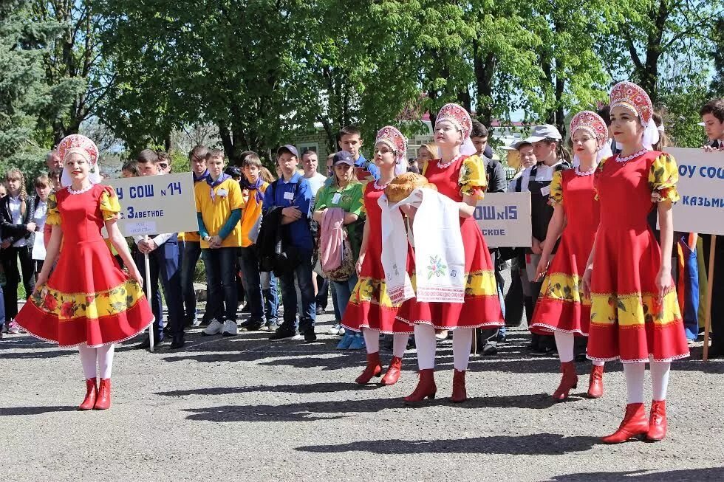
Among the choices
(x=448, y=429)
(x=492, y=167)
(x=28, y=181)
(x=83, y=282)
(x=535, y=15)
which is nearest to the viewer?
(x=448, y=429)

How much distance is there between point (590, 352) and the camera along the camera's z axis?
19.7 ft

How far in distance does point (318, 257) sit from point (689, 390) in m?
4.52

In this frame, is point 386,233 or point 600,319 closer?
point 600,319

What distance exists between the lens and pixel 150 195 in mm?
10844

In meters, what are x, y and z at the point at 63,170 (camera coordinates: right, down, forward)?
(-2.71, -0.64, 8.76)

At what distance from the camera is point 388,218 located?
23.2ft

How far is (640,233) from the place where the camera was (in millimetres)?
5891

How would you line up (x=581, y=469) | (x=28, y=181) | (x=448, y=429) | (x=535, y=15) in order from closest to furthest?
(x=581, y=469), (x=448, y=429), (x=28, y=181), (x=535, y=15)

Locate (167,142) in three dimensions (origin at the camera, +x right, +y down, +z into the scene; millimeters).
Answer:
(-7642, -3857, 37875)

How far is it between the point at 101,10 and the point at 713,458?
104 feet

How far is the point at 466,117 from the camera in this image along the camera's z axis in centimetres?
734

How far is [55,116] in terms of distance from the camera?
28.2 metres

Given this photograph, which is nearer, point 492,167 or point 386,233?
point 386,233

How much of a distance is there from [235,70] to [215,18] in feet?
7.04

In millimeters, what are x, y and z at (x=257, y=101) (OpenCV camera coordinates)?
(-3772, -5038, 34812)

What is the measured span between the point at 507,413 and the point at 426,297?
103cm

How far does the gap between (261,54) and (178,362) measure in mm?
25294

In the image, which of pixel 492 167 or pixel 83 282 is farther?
pixel 492 167

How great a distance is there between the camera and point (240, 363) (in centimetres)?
977

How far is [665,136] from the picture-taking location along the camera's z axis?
849cm

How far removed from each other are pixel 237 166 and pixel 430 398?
7.22 metres

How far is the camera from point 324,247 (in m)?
10.0
